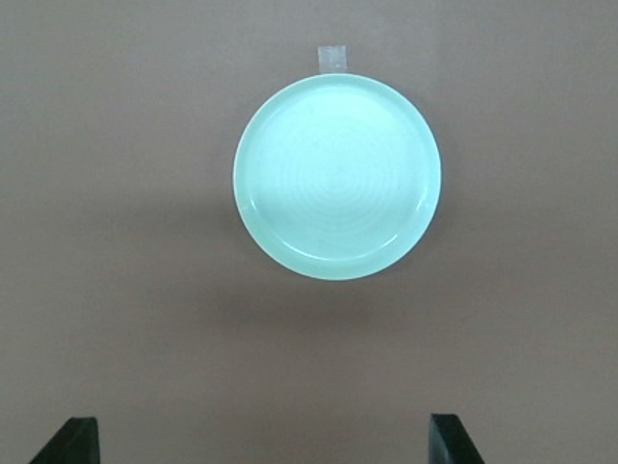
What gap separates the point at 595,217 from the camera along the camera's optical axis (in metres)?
0.519

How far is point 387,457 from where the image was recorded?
574 millimetres

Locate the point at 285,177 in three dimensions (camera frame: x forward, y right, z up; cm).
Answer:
(51.1, -2.2, 5.0)

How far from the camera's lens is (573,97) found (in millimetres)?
495

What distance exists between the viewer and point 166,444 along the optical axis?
0.573 m

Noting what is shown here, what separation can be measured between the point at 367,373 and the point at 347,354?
0.093 ft

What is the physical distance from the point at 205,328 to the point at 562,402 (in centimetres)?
36.0

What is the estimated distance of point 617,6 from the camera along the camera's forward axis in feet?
1.568

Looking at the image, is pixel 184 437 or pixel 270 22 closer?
pixel 270 22

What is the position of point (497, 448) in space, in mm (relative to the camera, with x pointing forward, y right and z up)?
(571, 190, -219)

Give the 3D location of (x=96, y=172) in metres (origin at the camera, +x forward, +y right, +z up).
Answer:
(0.512, -0.197, 0.055)

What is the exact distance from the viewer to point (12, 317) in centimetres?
54.3

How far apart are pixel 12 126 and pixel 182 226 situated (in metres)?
0.179

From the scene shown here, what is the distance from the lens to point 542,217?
1.704ft

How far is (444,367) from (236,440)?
0.221 meters

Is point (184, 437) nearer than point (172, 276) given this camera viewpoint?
No

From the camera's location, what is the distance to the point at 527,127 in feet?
1.645

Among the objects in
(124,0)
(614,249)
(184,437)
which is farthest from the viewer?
(184,437)

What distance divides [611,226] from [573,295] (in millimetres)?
73

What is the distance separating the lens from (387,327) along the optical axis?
21.41 inches

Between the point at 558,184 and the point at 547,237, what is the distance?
5.0cm

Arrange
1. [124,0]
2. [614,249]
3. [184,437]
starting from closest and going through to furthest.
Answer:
[124,0] < [614,249] < [184,437]

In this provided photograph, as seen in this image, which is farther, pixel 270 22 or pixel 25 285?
pixel 25 285
